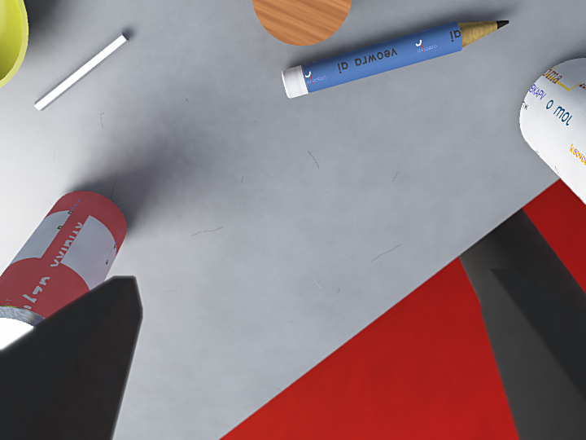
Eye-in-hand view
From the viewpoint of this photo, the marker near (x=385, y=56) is 0.327 m away.
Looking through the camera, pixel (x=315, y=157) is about 0.378 m away.
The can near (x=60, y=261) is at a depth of 0.316 m.
